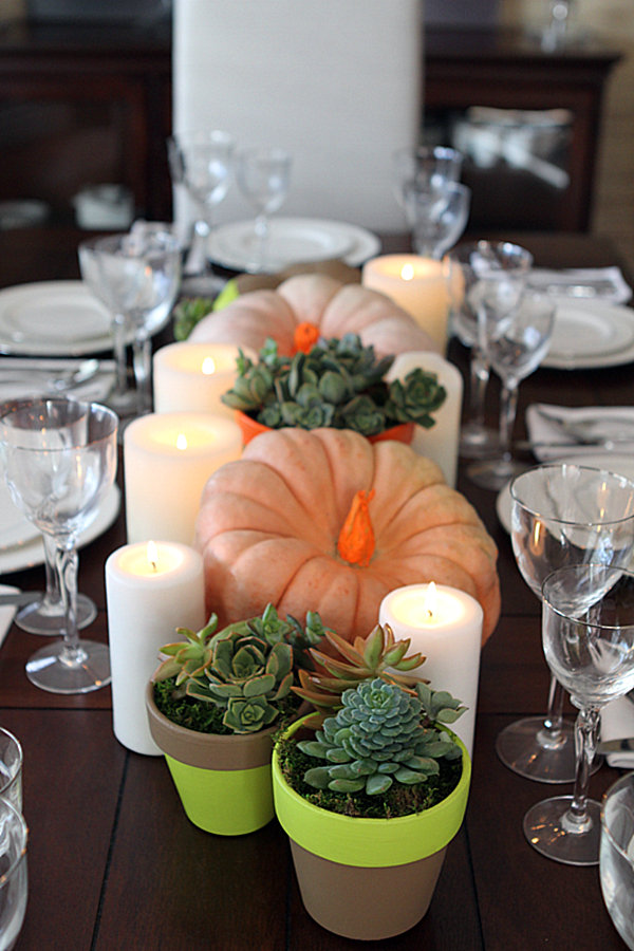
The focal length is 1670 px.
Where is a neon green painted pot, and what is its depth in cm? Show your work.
Location: (368, 859)
Endpoints: (294, 855), (442, 863)
Apparent span = sqrt((442 - 294)^2 + (863 - 855)^2) = 148 px
Real span: about 9.6 cm
Distance = focal length * real span / apparent span = 1670 * 9.6 / 148 = 108.3 cm
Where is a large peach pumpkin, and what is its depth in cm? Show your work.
Location: (308, 522)
Endpoints: (198, 520), (493, 543)
Apparent span = sqrt((493 - 198)^2 + (543 - 520)^2) = 296 px
Real span: about 23.6 cm
Distance = focal length * real span / apparent span = 1670 * 23.6 / 296 = 133.1 cm
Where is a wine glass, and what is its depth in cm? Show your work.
Location: (468, 296)
Endpoints: (470, 457), (489, 241)
Apparent span = sqrt((489 - 470)^2 + (457 - 241)^2) = 217 px
Real span: about 22.8 cm
Distance = focal length * real span / apparent span = 1670 * 22.8 / 217 = 175.5 cm
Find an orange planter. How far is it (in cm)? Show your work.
Location: (259, 427)
Endpoints: (236, 421), (413, 433)
Apparent span = sqrt((413 - 236)^2 + (433 - 421)^2) = 177 px
Real span: about 15.8 cm
Distance = focal length * real span / apparent span = 1670 * 15.8 / 177 = 149.1 cm
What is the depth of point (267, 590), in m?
1.26
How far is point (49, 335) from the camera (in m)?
1.96
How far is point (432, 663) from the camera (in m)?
1.18
